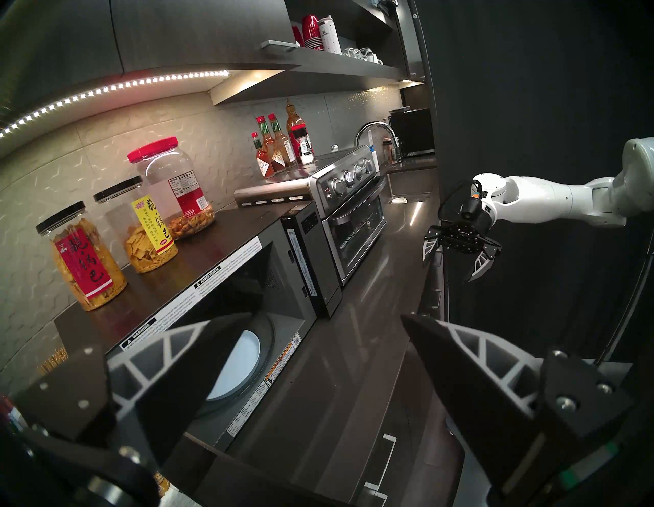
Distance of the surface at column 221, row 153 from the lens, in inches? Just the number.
31.5
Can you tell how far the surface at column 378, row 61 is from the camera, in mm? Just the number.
1424
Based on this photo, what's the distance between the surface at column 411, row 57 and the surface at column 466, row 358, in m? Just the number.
2.277
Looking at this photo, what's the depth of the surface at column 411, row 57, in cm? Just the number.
166.9
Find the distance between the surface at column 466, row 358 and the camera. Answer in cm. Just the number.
6.9
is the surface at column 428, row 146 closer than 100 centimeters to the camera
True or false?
False
